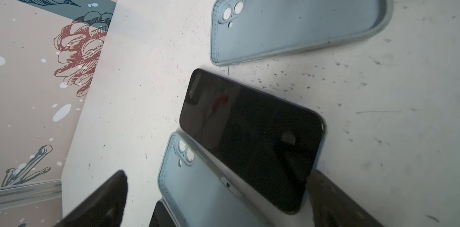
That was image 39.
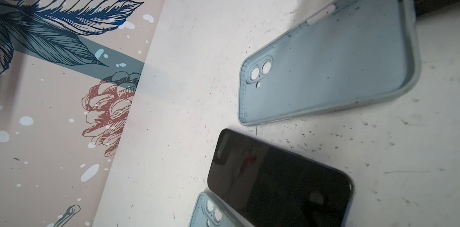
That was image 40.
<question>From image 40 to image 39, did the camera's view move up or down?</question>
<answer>down</answer>
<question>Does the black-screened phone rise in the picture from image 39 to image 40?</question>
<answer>no</answer>
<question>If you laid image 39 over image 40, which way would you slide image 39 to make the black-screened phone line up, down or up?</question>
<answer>down</answer>
